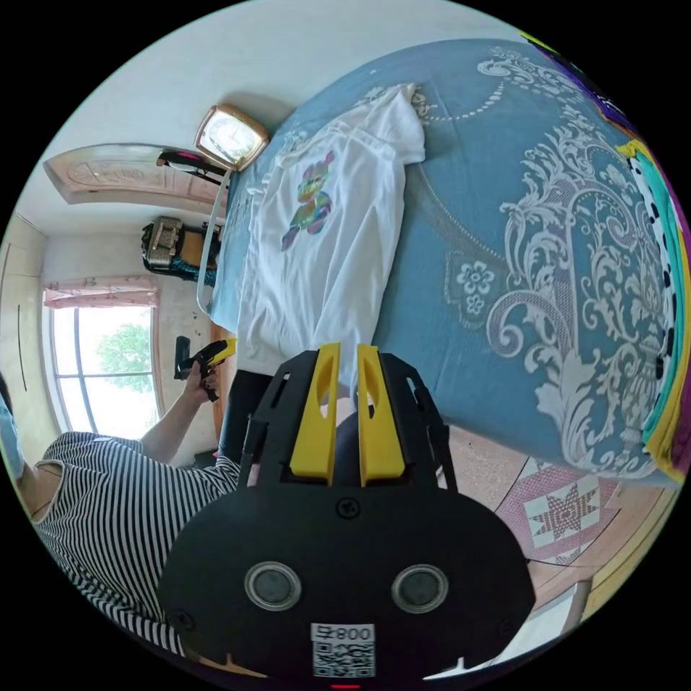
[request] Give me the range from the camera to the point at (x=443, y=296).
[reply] 197 millimeters
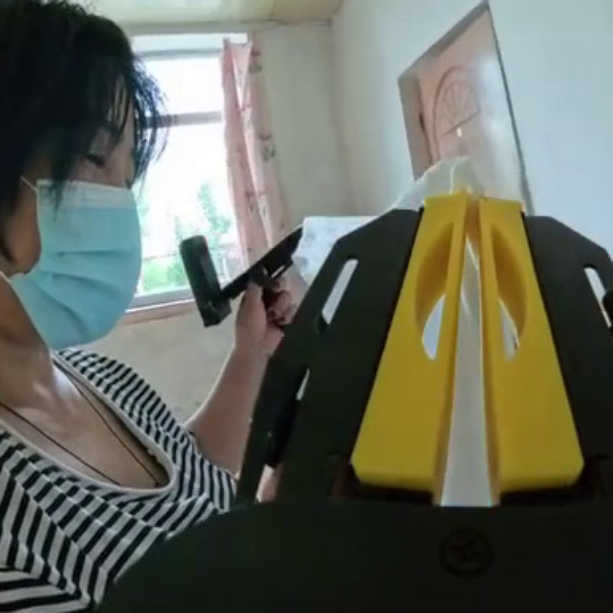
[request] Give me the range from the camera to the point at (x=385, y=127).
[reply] 3462 millimeters
